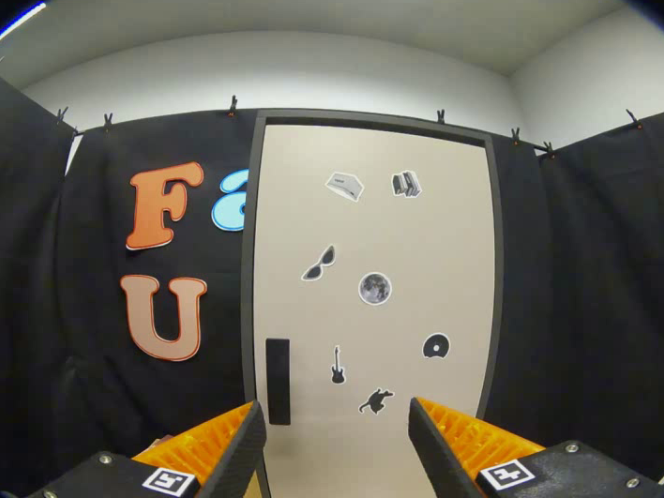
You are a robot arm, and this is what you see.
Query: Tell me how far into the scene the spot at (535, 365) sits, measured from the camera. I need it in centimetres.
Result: about 91.3 cm
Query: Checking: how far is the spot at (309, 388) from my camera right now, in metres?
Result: about 0.362 m
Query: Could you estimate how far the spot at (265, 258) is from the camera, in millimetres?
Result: about 384 mm
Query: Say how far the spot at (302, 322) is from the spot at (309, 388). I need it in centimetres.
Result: about 10.4 cm
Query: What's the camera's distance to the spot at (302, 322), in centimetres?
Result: about 37.5 cm
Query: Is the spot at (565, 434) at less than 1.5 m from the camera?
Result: yes
